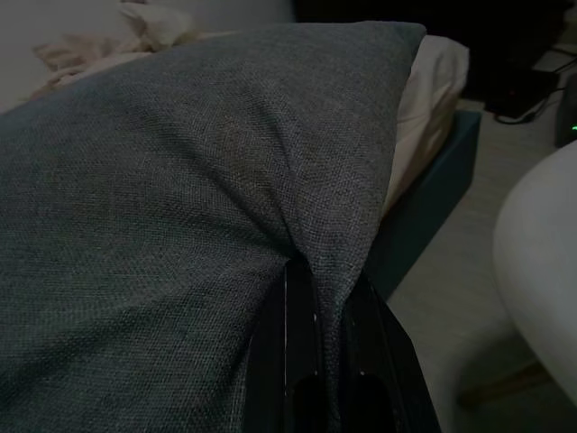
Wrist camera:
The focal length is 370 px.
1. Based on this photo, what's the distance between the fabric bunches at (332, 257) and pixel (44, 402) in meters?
0.074
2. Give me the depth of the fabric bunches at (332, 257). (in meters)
0.088
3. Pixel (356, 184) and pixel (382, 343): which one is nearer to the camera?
pixel (382, 343)
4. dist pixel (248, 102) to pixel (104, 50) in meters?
1.036
